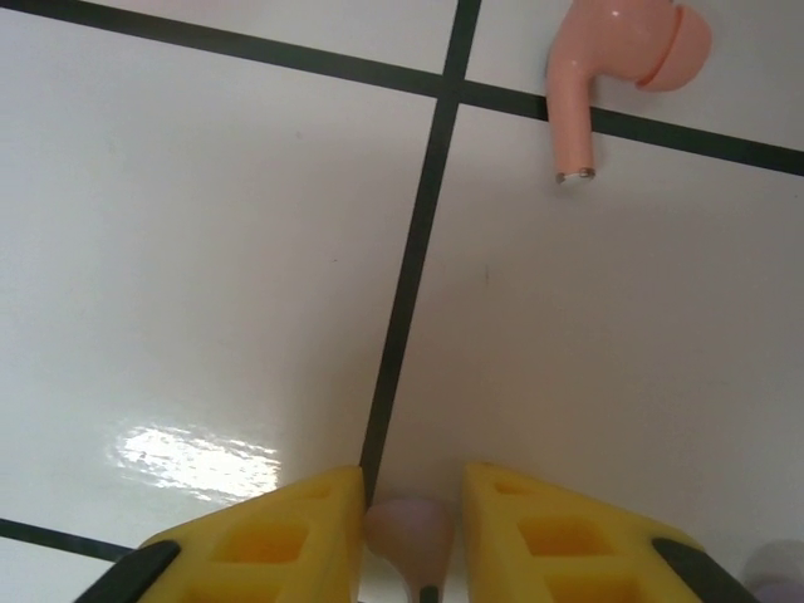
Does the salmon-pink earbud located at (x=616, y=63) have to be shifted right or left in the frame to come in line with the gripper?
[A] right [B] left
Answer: B
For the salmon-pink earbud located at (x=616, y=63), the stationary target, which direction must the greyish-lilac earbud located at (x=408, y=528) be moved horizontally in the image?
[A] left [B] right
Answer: B
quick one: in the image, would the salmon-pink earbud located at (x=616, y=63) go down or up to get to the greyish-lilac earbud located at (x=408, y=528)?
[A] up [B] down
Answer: B
